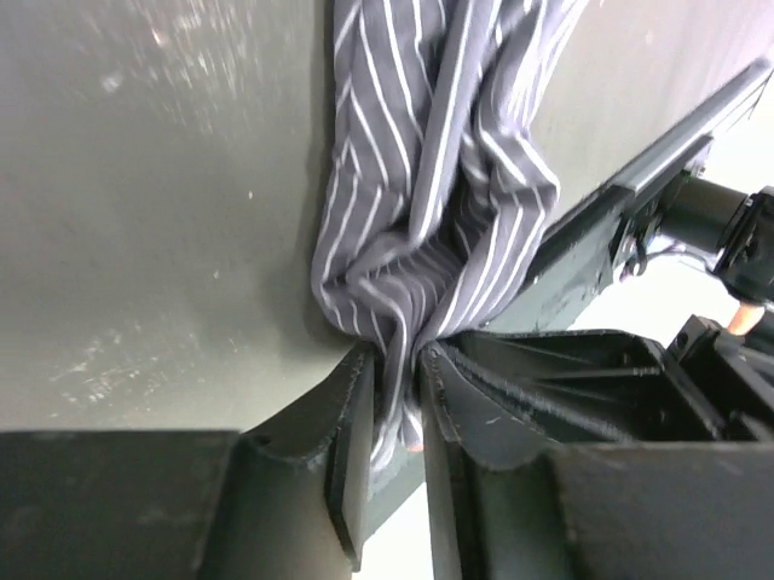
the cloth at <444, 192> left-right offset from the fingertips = right: 0.5 inches
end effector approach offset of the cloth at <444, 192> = 1.0 inches
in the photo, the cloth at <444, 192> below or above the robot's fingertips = above
